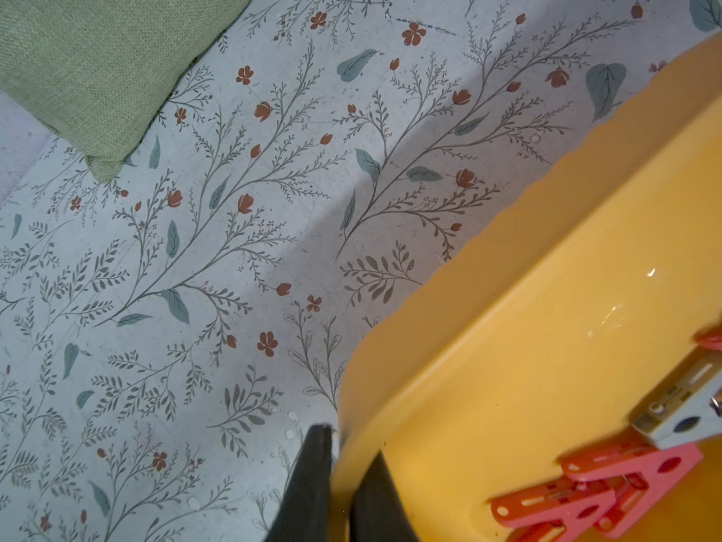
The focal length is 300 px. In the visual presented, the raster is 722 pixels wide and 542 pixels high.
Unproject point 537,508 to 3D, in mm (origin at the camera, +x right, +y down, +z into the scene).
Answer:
(78, 98, 138)

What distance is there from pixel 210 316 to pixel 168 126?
17.4cm

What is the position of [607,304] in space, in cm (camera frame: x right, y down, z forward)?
(10.0, 1.3, 12.8)

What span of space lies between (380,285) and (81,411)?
290mm

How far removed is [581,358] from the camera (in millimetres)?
133

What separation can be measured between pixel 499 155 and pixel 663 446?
0.155 metres

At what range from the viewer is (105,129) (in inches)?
9.63

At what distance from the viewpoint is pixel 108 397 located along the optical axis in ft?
0.840

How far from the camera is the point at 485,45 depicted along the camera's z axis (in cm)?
20.6

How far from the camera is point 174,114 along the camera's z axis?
275 mm

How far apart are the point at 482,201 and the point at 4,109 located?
47.3cm

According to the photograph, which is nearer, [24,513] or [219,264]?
[219,264]

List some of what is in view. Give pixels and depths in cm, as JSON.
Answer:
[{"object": "clothespins", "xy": [628, 467], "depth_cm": 13.6}]

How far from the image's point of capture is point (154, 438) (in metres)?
0.239

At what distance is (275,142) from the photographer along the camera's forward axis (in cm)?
24.1

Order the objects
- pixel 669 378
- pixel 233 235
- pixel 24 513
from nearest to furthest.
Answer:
pixel 669 378
pixel 233 235
pixel 24 513

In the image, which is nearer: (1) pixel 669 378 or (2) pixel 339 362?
(1) pixel 669 378

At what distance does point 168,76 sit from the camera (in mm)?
251
